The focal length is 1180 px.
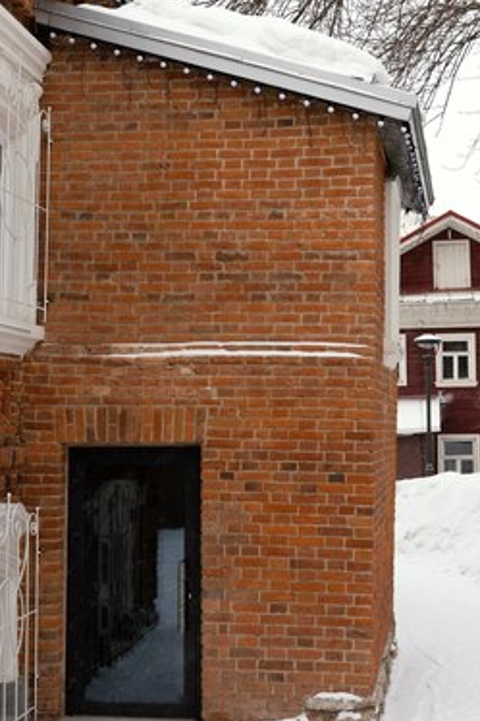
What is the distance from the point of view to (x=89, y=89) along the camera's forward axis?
27.3ft

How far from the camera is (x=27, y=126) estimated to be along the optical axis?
26.4 feet

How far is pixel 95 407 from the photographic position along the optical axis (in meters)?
8.15

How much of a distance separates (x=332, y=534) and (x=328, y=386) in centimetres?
98

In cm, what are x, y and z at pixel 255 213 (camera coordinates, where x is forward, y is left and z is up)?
(814, -11, 103)

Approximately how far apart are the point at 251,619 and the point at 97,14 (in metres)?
4.30

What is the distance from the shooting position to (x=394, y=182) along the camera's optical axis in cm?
953

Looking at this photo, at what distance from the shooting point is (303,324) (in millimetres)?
8044

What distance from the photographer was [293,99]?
26.6ft

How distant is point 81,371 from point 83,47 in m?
2.33

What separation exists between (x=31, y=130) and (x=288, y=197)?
184 centimetres

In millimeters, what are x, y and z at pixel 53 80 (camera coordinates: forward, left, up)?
(8363, 1347, 2016)

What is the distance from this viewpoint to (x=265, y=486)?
800 cm

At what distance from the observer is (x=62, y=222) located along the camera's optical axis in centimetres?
830

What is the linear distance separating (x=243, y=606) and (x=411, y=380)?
2387 centimetres

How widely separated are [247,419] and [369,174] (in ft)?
6.15

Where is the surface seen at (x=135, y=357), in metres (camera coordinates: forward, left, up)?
(8.12, 0.72, 0.02)

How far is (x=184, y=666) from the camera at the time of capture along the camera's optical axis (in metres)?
8.19
